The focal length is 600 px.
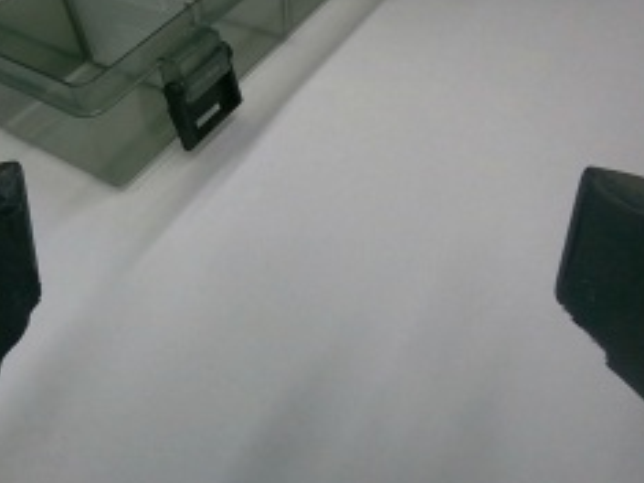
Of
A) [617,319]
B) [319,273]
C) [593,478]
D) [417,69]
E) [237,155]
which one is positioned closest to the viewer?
[617,319]

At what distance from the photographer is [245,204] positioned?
0.180 metres

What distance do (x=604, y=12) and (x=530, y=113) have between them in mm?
71

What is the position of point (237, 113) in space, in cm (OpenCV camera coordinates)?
(-3.0, -4.5, 20.6)

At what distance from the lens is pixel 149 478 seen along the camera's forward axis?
5.08 inches

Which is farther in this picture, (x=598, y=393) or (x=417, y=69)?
(x=417, y=69)

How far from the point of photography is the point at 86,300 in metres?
0.158

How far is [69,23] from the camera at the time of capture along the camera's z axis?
0.690 ft

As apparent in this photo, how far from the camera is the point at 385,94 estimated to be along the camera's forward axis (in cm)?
21.1

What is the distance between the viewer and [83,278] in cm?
16.3

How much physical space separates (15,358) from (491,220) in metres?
0.135

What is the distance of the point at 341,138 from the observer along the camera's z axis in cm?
19.7

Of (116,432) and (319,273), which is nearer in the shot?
(116,432)

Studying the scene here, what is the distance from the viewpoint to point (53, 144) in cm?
18.6

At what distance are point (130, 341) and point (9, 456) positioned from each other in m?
0.038

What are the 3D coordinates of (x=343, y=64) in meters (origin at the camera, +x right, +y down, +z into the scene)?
(0.008, -0.066, 0.223)

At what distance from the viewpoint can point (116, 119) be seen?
0.166 meters

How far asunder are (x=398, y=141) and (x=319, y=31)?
0.071m

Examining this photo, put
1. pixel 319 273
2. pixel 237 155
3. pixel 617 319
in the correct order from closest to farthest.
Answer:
pixel 617 319 → pixel 319 273 → pixel 237 155

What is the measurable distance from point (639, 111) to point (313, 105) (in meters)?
0.105

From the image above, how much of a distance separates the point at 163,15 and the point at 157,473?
0.138 meters

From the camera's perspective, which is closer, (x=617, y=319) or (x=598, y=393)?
(x=617, y=319)

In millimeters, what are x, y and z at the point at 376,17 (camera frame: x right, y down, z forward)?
(22, -91, 242)
